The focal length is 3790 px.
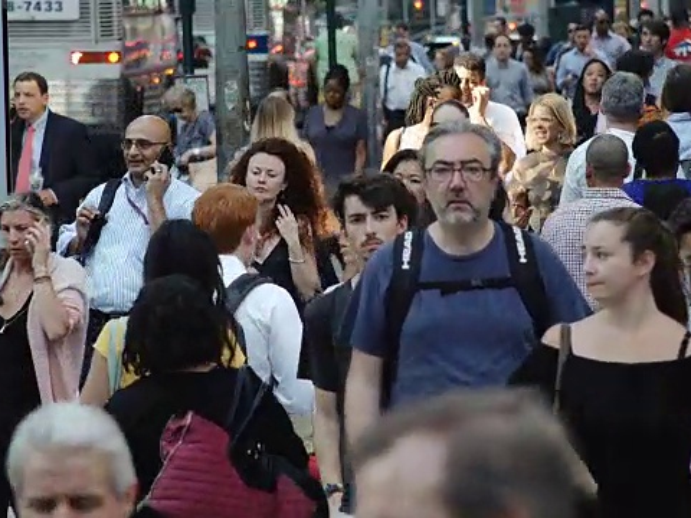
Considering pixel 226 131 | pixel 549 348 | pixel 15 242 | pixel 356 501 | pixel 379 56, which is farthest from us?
pixel 379 56

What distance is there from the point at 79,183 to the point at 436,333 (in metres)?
10.8

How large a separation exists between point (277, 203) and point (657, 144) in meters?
1.69

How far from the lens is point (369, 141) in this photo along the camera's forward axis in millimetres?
32765

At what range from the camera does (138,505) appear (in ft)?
30.9

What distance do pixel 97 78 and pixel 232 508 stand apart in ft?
85.7

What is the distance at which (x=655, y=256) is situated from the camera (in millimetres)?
10240

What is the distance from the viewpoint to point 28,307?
48.7ft

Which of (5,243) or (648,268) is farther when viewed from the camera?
(5,243)

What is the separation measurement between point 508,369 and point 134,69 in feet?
92.5

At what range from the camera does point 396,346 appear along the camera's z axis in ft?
34.1

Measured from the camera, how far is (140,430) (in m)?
10.0

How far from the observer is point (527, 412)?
399 centimetres

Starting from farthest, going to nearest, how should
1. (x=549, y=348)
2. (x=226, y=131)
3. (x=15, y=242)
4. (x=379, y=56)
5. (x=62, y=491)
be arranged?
1. (x=379, y=56)
2. (x=226, y=131)
3. (x=15, y=242)
4. (x=549, y=348)
5. (x=62, y=491)

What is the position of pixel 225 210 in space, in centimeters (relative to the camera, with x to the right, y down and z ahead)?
(-44, -17, 1373)

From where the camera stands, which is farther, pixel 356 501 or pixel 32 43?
pixel 32 43

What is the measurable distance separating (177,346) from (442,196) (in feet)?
3.04

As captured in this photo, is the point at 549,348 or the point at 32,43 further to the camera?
the point at 32,43

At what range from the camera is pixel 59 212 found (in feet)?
67.7

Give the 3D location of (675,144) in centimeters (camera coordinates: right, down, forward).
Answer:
(145, -50, 1666)

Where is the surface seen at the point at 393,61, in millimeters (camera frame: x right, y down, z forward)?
(555, -2277, 43613)

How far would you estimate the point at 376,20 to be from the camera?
4366cm
